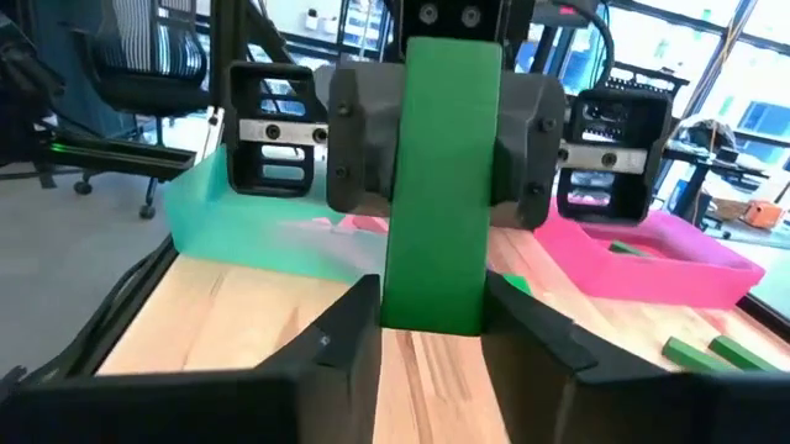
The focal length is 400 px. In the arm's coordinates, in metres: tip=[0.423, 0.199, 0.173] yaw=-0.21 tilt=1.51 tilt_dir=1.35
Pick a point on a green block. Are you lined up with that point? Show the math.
Green block: at (435, 276)
Spot straight below the gripper: (442, 290)
Error right in the image: about -0.005 m
Error up in the image: about -0.006 m (as if seen from straight overhead; perspective puts the point's pixel above the landing spot)
Image right, in the arm's axes = (cos(yaw), sin(yaw)) = (cos(-0.21), sin(-0.21)) = (0.978, -0.208)
Image up, in the arm's axes = (-sin(yaw), cos(yaw)) = (0.208, 0.978)
Move = error right * image right + error up * image up = -0.005 * (0.978, -0.208) + (-0.006) * (0.208, 0.978) = (-0.006, -0.005) m
New position = tip + move = (0.423, 0.199) + (-0.006, -0.005) = (0.417, 0.194) m
Distance to move = sqrt((-0.006)^2 + (-0.005)^2) = 0.008 m
Lined up (within 0.02 m)? 0.008 < 0.02, so yes
